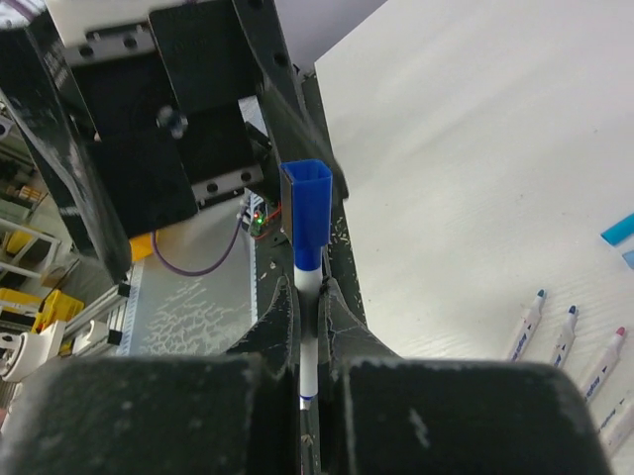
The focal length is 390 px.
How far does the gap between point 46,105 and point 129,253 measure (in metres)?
0.07

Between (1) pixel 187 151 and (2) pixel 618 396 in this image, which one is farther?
(2) pixel 618 396

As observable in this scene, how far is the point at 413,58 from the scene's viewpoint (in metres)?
0.54

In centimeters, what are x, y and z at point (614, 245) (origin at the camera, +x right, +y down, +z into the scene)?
(23.1, 0.6, 29.7)

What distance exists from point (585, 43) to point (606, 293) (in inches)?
10.21

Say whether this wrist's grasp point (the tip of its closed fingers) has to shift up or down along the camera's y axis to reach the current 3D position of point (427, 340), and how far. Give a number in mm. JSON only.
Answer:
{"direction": "down", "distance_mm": 80}

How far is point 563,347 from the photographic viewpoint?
289mm

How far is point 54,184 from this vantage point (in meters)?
0.17

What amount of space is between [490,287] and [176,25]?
31.3 cm

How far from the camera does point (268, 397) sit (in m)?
0.04

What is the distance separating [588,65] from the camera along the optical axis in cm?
37.0

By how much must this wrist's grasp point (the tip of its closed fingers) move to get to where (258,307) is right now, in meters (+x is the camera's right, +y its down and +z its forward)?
(-0.079, 0.078, 0.386)

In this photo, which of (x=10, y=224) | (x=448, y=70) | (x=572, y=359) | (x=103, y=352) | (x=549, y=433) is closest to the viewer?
(x=549, y=433)

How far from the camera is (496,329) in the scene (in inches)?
12.96

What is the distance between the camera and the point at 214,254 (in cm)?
66.5

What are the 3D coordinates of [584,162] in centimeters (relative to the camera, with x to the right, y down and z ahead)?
(23.6, -6.7, 33.7)

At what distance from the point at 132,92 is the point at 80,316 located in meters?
0.87

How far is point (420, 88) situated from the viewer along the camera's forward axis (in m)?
0.51

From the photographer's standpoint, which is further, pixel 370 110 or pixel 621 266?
pixel 370 110

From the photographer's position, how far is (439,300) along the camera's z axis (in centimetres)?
37.3

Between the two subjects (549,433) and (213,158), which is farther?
(213,158)

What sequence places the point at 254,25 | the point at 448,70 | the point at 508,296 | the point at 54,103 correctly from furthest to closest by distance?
the point at 448,70 → the point at 508,296 → the point at 254,25 → the point at 54,103

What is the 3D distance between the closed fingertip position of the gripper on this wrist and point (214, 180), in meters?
0.10

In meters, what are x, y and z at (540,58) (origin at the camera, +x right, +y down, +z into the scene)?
(0.239, -0.192, 0.409)

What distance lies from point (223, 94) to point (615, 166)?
0.32 metres

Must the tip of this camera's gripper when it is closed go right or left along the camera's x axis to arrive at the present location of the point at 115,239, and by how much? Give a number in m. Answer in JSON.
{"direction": "left", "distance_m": 0.068}

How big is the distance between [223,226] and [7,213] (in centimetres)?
494.5
